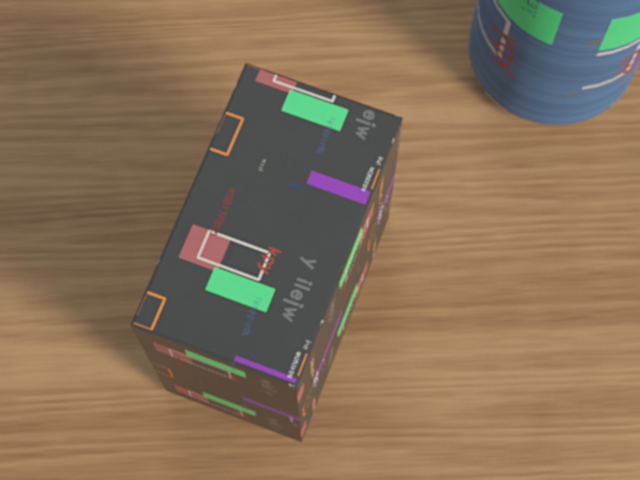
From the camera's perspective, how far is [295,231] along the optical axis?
327 mm

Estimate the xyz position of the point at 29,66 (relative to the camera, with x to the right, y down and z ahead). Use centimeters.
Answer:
(-9.3, -5.5, 42.7)

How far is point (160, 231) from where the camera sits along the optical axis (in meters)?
0.410

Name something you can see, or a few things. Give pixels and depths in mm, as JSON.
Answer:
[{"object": "box", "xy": [270, 251], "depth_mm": 326}]

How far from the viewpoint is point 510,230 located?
41.0 cm

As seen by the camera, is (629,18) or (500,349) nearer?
(629,18)

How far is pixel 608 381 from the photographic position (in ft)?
1.296

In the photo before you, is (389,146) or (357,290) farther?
(357,290)

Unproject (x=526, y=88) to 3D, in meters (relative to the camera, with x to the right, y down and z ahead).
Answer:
(0.061, -0.045, 0.397)

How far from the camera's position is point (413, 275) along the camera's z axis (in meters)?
0.405

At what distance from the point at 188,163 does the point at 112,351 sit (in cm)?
6.3

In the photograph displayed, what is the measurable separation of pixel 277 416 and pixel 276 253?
58 mm

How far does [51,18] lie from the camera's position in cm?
43.3

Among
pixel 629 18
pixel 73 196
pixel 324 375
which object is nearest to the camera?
pixel 629 18

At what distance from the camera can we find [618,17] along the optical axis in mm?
349

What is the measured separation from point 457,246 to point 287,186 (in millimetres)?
93

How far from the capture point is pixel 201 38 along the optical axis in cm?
43.0

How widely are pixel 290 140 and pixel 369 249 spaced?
2.28 inches
